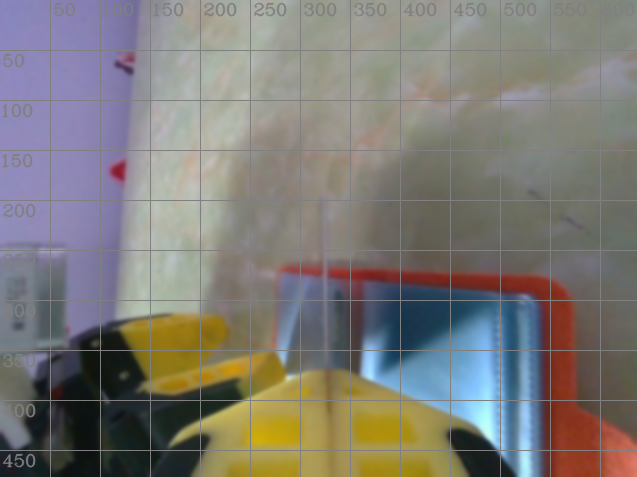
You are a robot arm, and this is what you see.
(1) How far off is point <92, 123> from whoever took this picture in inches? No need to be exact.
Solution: 23 in
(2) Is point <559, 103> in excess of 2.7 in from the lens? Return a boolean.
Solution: True
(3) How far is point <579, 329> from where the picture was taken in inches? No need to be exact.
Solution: 4 in
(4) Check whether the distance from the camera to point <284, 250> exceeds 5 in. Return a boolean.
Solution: True
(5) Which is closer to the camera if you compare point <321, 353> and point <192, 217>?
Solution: Point <321, 353>
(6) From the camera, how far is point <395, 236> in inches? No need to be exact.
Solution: 6 in
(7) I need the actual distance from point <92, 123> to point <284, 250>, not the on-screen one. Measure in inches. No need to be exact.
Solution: 21 in
